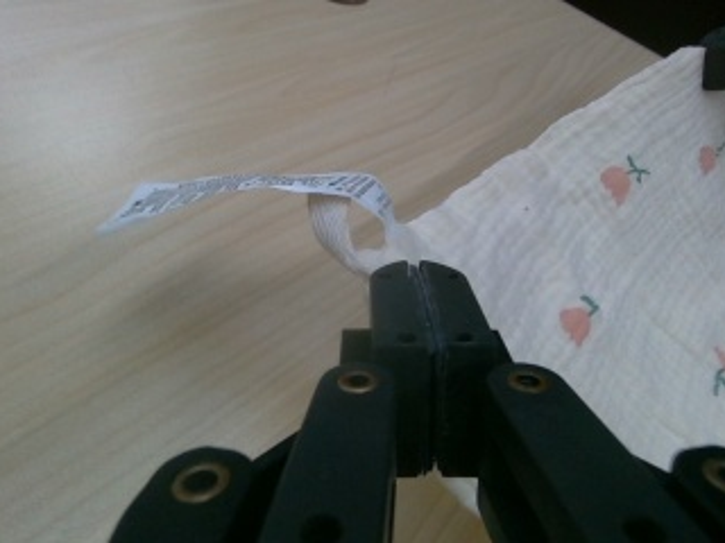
The range offset of the surface at (646, 121) beyond the surface at (678, 496) is 7 inches.
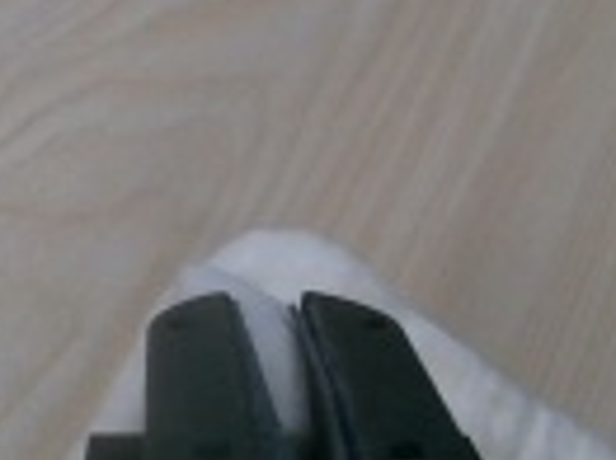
The range offset of the surface at (486, 166) beyond the surface at (204, 406) is 6 inches.
